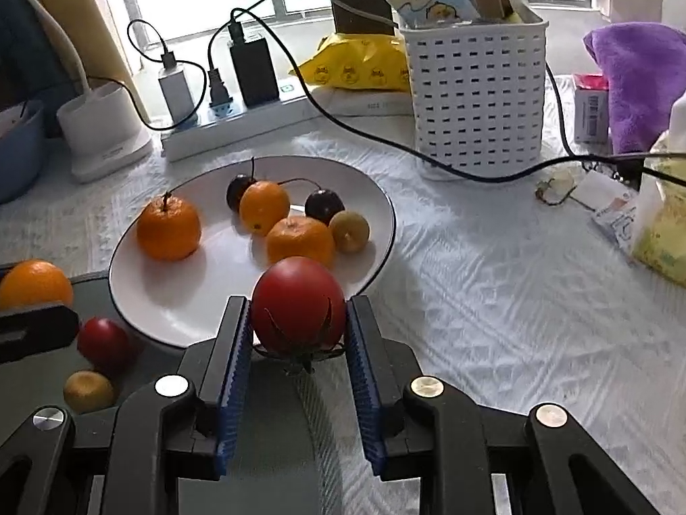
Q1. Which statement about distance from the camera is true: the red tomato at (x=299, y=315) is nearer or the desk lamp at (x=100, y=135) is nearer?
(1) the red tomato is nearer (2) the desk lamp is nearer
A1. (1)

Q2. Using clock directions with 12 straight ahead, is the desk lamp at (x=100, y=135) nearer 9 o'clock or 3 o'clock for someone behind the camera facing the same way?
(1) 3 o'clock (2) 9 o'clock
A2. (2)

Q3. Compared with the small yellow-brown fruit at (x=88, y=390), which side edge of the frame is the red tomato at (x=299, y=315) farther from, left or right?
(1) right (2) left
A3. (2)

